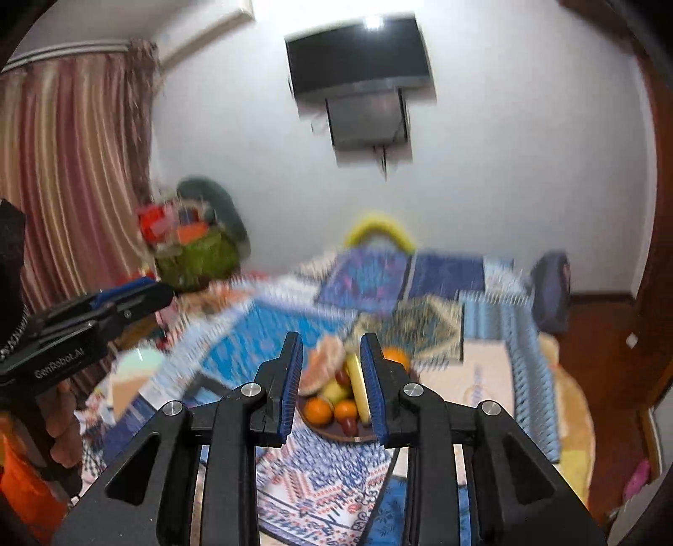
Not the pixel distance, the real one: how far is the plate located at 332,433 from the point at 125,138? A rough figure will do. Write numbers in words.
two thousand two hundred seventy-seven millimetres

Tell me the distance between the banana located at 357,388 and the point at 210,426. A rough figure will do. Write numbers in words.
three hundred nineteen millimetres

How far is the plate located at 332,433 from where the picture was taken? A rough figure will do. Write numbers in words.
three hundred nineteen millimetres

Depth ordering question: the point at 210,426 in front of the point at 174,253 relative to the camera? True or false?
true

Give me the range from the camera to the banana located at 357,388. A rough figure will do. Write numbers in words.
three hundred fifty millimetres

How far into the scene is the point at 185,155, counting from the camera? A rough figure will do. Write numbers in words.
one thousand five hundred ninety millimetres

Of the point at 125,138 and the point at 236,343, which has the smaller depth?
the point at 236,343

